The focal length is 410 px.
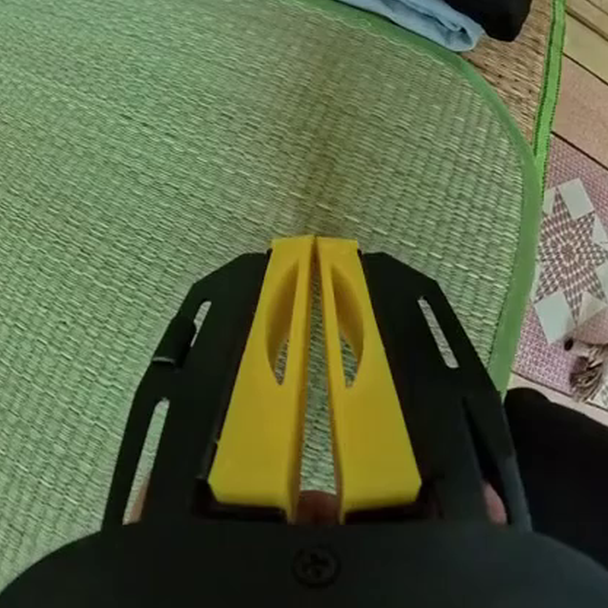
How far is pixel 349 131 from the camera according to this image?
0.152 metres

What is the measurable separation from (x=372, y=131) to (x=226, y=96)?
0.200 feet

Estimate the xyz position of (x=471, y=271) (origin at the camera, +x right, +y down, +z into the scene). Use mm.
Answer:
(66, -12, 152)

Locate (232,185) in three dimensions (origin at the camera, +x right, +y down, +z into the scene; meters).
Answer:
(-0.027, -0.043, 0.145)

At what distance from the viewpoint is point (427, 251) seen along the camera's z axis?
14.8 centimetres

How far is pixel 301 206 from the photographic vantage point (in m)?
0.146

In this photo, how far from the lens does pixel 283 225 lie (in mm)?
146

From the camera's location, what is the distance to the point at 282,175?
0.147m

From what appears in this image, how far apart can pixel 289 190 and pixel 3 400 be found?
0.133 metres

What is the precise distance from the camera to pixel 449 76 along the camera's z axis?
0.537 ft

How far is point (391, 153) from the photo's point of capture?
15.3 cm

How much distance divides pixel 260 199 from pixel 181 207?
0.029 meters

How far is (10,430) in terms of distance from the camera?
0.410ft

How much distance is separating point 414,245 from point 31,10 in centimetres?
22.7

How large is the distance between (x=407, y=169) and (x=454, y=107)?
1.73 inches

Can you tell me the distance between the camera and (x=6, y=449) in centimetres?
12.4

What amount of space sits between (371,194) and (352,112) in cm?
3.7

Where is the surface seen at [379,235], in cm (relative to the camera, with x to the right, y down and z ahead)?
(2.8, -2.5, 14.8)
